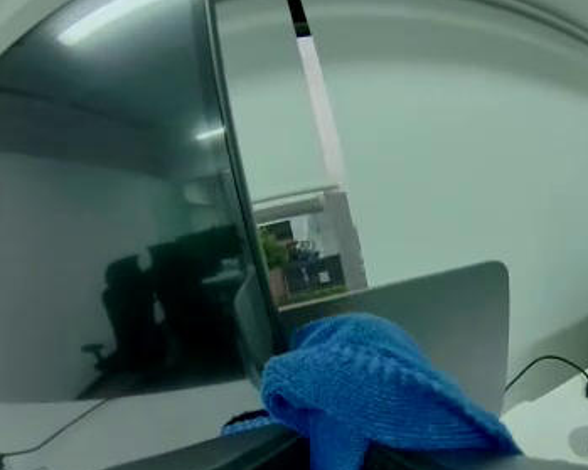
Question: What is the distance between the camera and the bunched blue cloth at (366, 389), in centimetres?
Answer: 6.9 cm

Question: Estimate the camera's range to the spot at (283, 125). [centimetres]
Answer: 53.9 cm

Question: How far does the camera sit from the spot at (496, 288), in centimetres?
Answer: 23.0 cm

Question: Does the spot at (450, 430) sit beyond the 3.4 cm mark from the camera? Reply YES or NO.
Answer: YES

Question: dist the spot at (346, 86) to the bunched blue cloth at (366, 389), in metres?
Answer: 0.617 m

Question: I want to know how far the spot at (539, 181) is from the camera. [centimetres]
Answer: 52.5 cm

